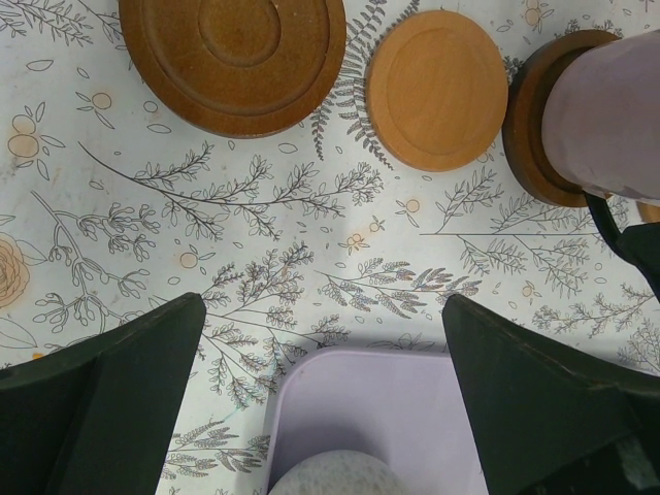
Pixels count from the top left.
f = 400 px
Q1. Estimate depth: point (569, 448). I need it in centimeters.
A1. about 7.4 cm

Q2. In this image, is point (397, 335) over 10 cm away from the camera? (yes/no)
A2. yes

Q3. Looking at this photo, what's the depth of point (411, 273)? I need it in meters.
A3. about 0.253 m

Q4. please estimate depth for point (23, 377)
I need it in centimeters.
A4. about 7.3 cm

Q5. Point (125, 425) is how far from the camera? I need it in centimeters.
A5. about 9.4 cm

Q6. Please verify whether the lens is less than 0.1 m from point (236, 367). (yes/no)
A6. no

